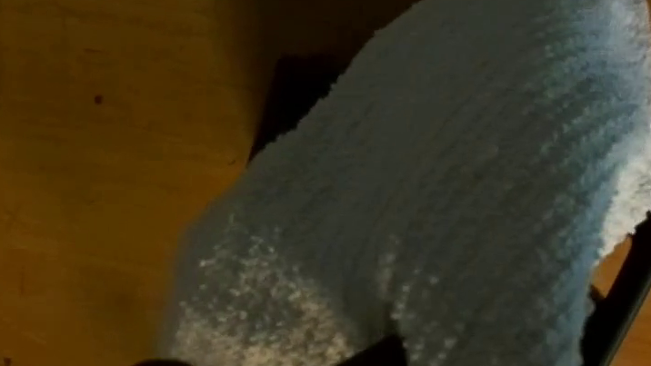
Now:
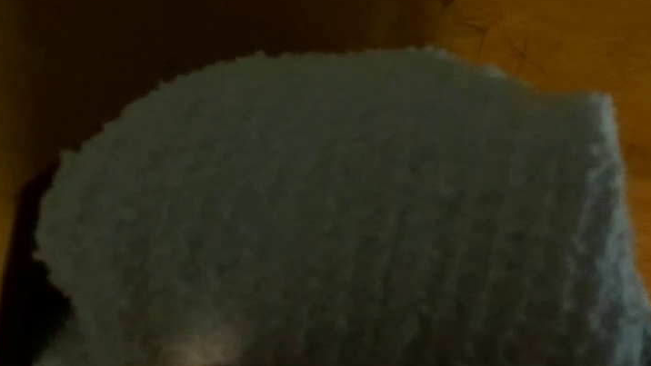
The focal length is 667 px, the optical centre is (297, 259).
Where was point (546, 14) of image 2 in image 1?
out of view
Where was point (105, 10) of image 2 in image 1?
out of view
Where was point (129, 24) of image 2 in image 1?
[354, 2]
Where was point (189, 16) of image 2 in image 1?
out of view
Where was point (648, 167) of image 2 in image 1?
out of view
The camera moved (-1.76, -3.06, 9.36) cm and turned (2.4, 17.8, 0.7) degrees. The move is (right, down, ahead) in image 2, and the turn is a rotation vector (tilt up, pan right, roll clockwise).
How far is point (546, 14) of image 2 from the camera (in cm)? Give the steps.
In image 1: out of view, so can't triangulate
Depth by eye ≈ 24.8 cm
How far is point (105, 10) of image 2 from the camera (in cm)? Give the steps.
In image 1: out of view, so can't triangulate
Depth by eye ≈ 21.9 cm
